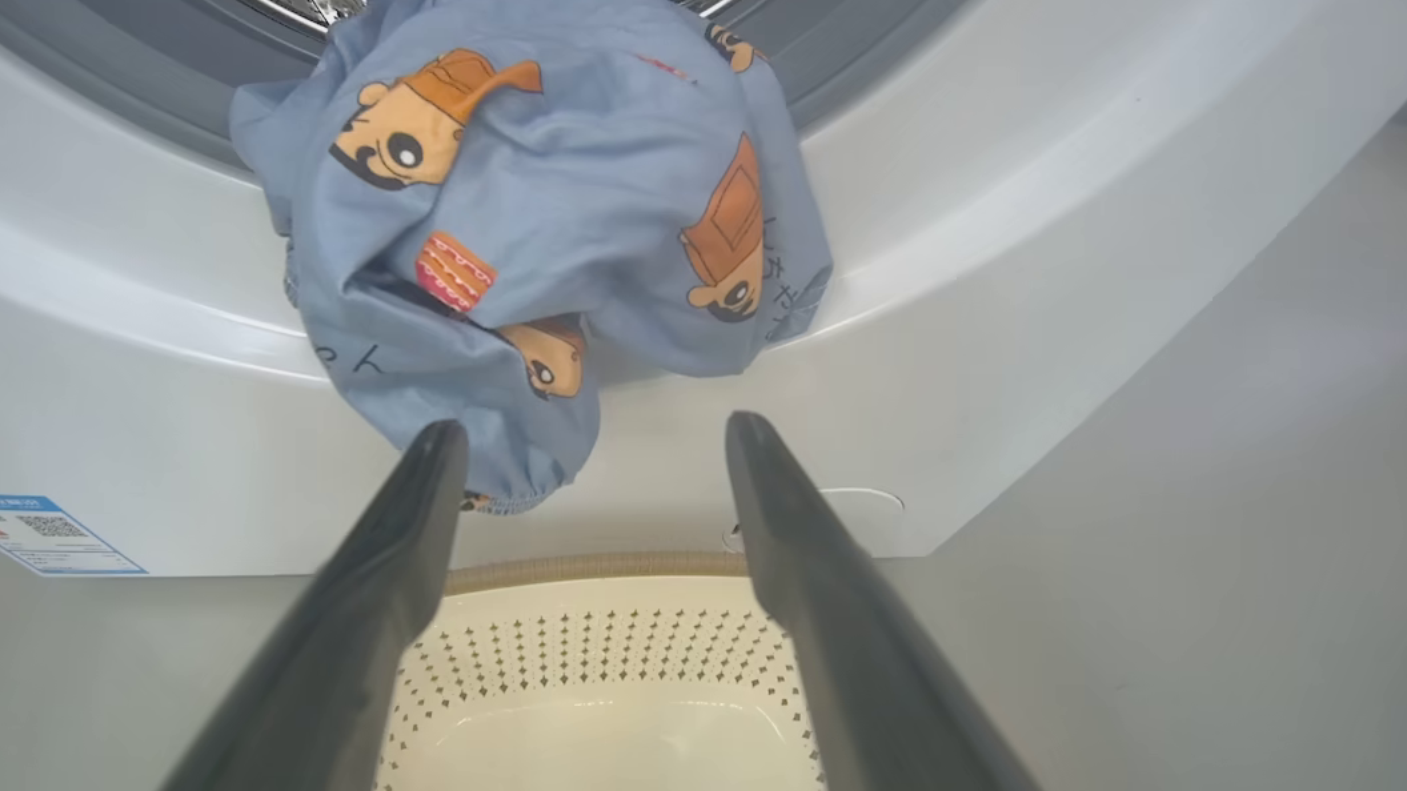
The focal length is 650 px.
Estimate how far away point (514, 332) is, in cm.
15.7
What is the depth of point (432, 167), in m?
0.138
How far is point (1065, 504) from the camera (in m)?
0.470
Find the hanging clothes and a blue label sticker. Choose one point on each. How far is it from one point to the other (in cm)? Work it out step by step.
Hanging clothes: pixel (550, 188), depth ≈ 14.7 cm
Blue label sticker: pixel (28, 530), depth ≈ 32.1 cm
Offset in the image plane ≈ 31.9 cm
Depth offset = 32.1 − 14.7 = 17.4 cm
Distance = √(offset in the image plane² + depth offset²) = √(31.9² + 17.4²) = 36.3 cm
